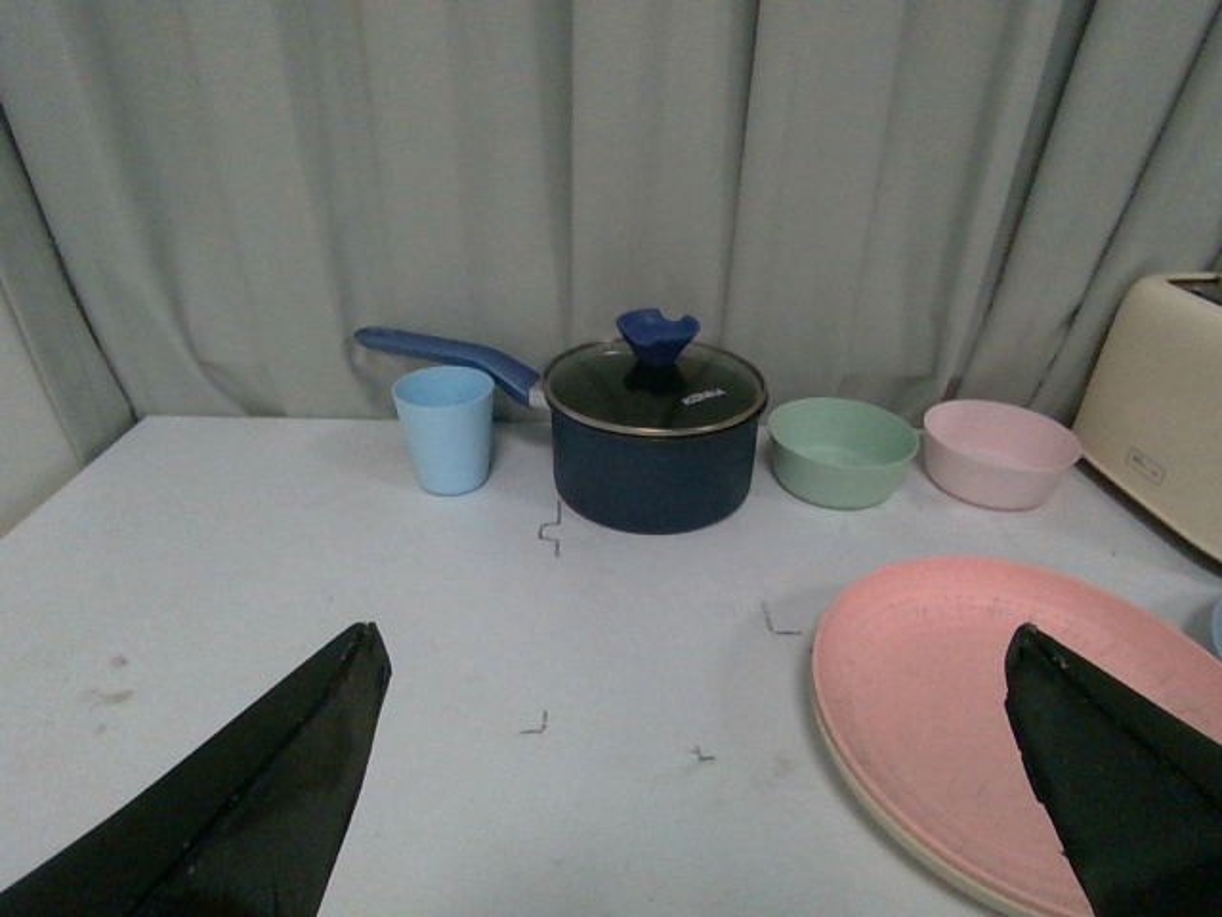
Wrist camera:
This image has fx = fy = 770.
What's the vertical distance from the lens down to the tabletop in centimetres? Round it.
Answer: 33 cm
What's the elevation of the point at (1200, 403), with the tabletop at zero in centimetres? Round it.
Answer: 10 cm
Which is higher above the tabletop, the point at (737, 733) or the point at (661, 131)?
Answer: the point at (661, 131)
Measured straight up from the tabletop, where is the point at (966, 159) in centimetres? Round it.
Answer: 24 cm
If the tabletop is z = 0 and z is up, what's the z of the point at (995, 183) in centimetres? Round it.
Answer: 23 cm
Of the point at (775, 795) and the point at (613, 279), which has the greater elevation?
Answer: the point at (613, 279)
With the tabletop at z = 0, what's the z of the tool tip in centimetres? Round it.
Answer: 26 cm
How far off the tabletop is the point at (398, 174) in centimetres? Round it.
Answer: 23 cm
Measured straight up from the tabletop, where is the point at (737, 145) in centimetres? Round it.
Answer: 25 cm
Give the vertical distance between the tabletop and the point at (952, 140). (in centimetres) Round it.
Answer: 26 cm
